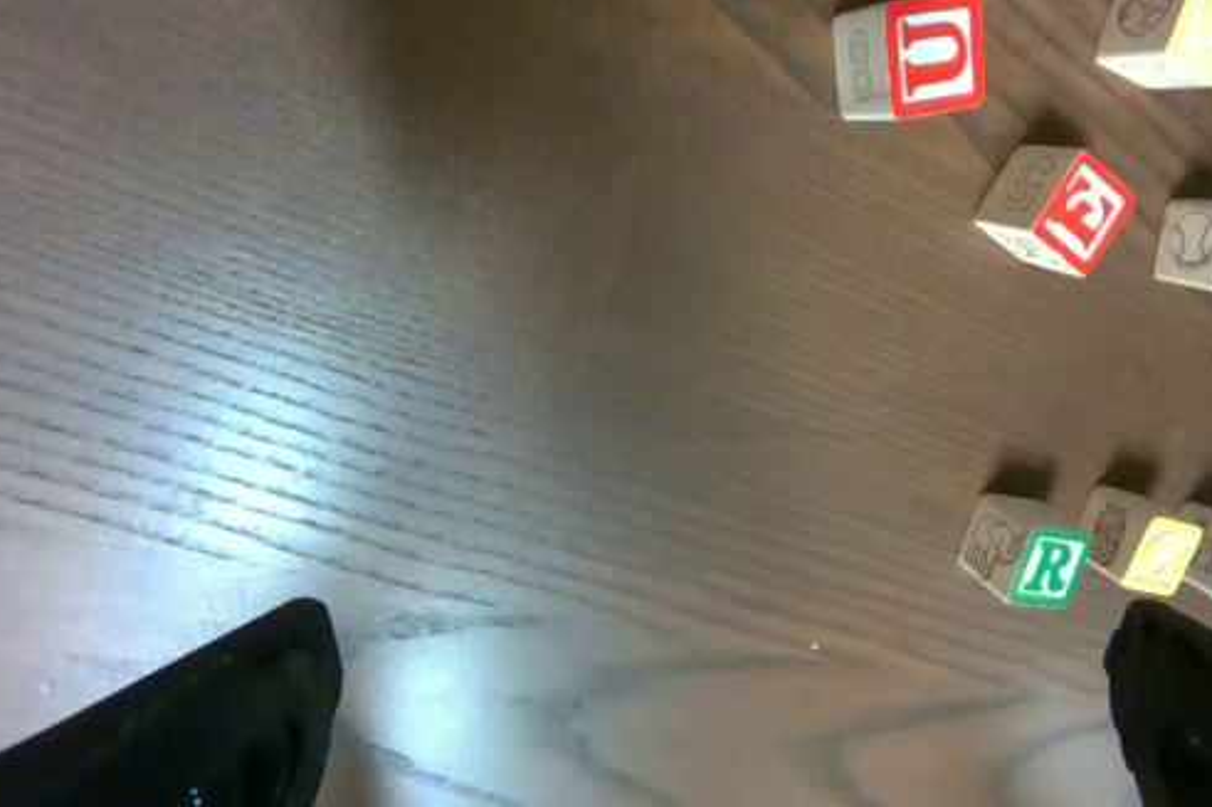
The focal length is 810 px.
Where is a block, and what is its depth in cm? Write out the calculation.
Location: (912, 40)
Edge pixels: (838, 66), (983, 50)
Span in the image = √((983 − 838)² + (66 − 50)²) = 146 px
Physical span ≈ 4.0 cm
Depth = focal length × physical span ÷ span in the image = 810 × 4.0 ÷ 146 = 22.2 cm
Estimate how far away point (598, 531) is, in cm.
25.7
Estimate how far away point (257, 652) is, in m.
0.080
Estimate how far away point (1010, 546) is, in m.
0.287
